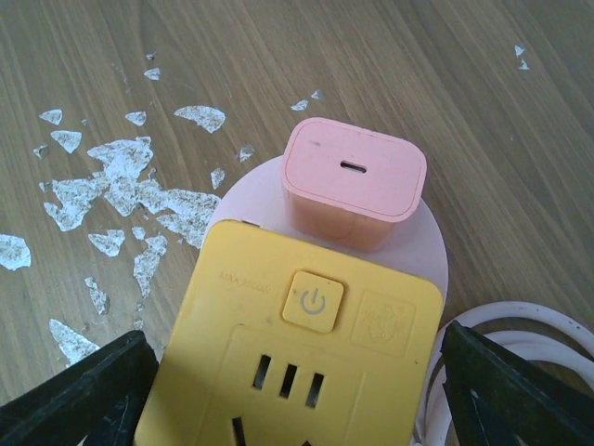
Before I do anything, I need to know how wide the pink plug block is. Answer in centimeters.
4.1 cm
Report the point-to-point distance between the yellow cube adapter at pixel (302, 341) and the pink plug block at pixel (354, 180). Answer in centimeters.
4.9 cm
